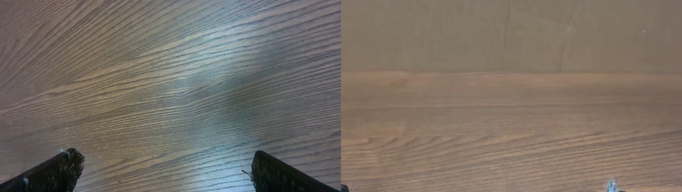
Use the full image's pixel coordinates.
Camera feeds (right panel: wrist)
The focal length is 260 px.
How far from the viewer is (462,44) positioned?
1.959 ft

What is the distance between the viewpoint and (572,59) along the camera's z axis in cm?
67.5

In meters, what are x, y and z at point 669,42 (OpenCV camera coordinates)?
(0.398, -0.135, 0.715)

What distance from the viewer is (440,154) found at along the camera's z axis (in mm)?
354

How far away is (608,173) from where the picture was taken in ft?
1.196

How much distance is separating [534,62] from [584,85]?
12.8 centimetres

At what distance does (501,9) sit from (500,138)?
1.022ft

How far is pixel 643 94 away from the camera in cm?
61.3

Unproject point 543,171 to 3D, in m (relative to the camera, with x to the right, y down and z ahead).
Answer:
(0.042, 0.100, 0.352)

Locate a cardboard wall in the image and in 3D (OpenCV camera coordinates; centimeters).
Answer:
(467, 11), at (-9.5, -18.3, 56.8)

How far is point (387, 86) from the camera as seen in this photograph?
511 millimetres

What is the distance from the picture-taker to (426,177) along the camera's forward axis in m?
0.314

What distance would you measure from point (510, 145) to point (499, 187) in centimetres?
8.6

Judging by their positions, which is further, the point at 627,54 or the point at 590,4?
the point at 627,54

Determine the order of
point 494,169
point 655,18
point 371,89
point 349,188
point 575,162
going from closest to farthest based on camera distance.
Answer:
1. point 349,188
2. point 494,169
3. point 575,162
4. point 371,89
5. point 655,18

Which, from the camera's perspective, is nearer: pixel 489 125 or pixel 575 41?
pixel 489 125

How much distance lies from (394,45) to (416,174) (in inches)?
13.89

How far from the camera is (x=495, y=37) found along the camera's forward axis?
60.7cm
